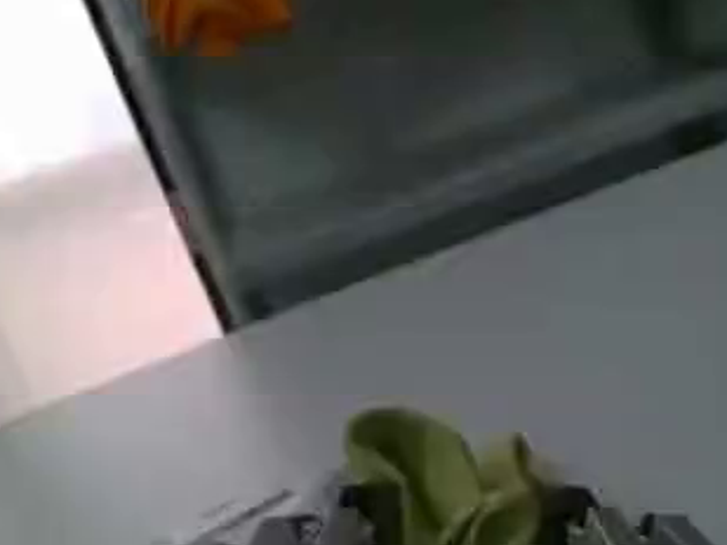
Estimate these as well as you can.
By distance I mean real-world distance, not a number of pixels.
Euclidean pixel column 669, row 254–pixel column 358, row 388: 196 mm.
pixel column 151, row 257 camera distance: 1698 mm.
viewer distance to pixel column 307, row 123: 1457 mm.
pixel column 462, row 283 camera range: 528 mm.
